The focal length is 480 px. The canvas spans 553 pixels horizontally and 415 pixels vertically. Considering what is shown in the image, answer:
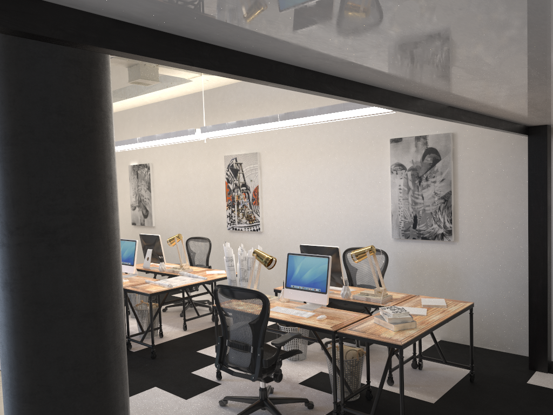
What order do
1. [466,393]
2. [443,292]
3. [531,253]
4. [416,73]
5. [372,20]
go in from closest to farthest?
[372,20] < [416,73] < [466,393] < [531,253] < [443,292]

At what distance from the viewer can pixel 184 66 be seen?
1473 mm

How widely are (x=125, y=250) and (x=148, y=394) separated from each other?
2.31m

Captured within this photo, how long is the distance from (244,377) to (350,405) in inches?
39.6

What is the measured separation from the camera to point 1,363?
204cm

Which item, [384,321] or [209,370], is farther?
[209,370]

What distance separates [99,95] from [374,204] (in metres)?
4.36

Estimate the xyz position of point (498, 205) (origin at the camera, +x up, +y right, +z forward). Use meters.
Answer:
(0.10, 2.30, 4.96)

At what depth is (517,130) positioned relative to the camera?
4.10 meters

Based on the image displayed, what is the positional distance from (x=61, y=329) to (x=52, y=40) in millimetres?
1228

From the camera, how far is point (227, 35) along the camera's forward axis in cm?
145

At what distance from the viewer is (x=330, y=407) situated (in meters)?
3.91

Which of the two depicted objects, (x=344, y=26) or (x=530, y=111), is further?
(x=530, y=111)

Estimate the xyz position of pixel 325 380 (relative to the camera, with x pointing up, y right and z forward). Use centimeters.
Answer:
(-154, 46, 445)

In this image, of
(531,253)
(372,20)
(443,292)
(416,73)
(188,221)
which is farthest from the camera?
(188,221)

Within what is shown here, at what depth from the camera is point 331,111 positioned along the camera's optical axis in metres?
4.26

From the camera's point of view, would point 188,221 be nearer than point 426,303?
No

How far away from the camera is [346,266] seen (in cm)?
560

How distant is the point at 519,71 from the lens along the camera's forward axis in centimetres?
209

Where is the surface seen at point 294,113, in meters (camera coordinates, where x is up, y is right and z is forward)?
(0.96, 0.17, 4.54)

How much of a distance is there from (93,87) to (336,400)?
9.24ft

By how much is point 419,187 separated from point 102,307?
421 cm

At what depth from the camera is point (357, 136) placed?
6012 millimetres
